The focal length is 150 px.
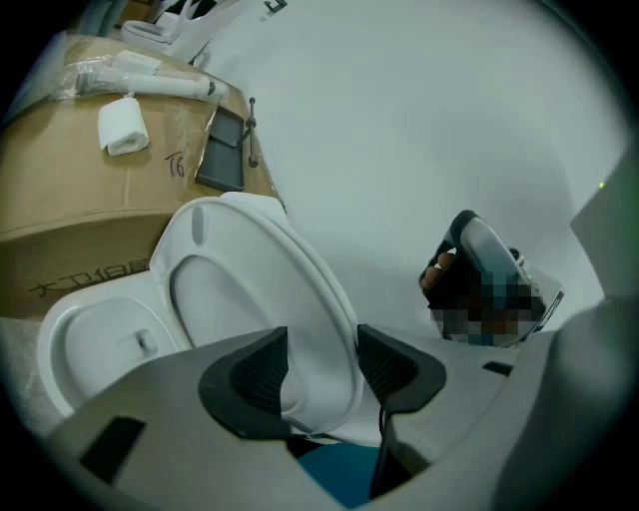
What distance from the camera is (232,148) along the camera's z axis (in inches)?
10.84

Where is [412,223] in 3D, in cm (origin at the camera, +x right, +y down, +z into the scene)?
(18.2, -6.3, 26.6)

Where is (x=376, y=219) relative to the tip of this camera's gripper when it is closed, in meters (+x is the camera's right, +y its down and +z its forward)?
(0.109, -0.128, 0.185)

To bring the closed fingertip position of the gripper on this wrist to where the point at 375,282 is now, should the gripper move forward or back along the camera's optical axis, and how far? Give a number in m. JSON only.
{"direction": "forward", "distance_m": 0.206}

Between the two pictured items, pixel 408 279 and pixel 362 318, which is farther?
pixel 362 318

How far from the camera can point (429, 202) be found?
24.5cm

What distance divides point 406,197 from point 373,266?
15.9 cm

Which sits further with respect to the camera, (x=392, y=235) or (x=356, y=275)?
(x=356, y=275)

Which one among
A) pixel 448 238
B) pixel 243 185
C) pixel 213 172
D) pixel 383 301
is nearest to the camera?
pixel 448 238

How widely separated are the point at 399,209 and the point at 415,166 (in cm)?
9.4

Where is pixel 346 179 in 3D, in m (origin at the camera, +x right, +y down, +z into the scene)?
(0.059, -0.166, 0.305)

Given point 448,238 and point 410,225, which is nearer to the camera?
point 448,238

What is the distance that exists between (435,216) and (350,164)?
8.06 inches

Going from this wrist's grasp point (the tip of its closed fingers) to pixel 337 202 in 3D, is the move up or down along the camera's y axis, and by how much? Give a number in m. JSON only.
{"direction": "up", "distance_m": 0.171}

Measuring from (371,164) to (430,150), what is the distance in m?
0.12

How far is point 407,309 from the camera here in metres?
0.29

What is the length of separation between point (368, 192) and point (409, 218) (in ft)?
0.32

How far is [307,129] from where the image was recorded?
1.048ft

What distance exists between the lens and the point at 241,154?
0.29 metres

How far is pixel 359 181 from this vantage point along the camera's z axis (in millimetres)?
295

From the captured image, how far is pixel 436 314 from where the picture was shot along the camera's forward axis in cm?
15.3

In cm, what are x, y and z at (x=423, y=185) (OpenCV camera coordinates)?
(20.1, -13.6, 24.4)

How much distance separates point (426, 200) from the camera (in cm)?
24.7

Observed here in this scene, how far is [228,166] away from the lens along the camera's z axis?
0.838 feet

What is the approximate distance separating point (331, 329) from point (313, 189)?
0.33 meters

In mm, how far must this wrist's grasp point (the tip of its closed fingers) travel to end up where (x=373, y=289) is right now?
239

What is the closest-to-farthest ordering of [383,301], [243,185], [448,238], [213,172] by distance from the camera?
[448,238] → [213,172] → [243,185] → [383,301]
